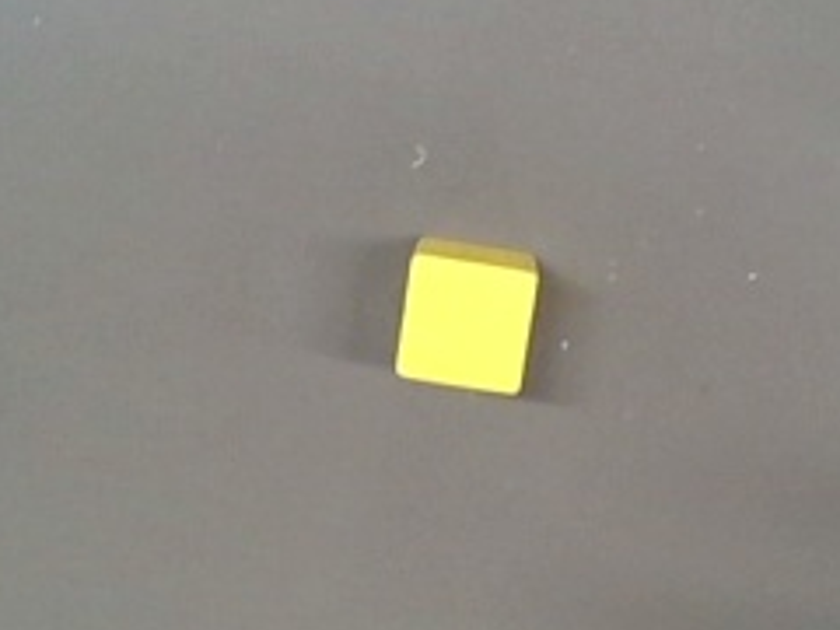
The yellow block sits 21.3 in from the camera.
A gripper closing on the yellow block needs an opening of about 2.0 in.
